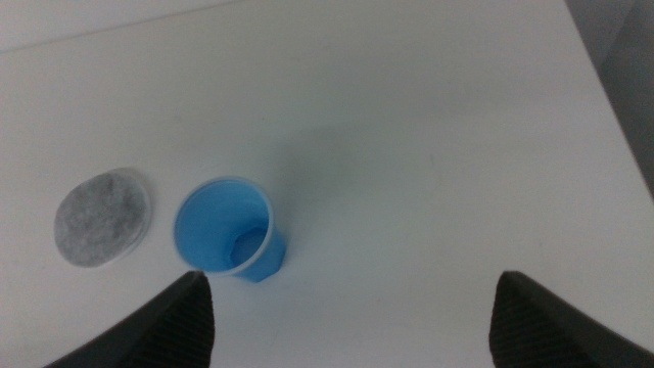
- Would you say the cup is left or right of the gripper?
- Left.
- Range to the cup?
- Roughly 14.4 in.
